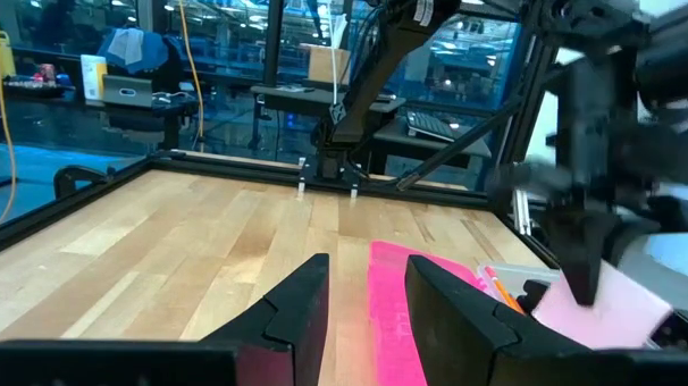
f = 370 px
Does the end effector have to travel left to line up with the notepad at (600, 312)? True or false?
false
How far in front of the tool tip does the notepad at (600, 312) sit along the gripper's axis, ignoring sideways offset? Tell me briefly.
138 mm.
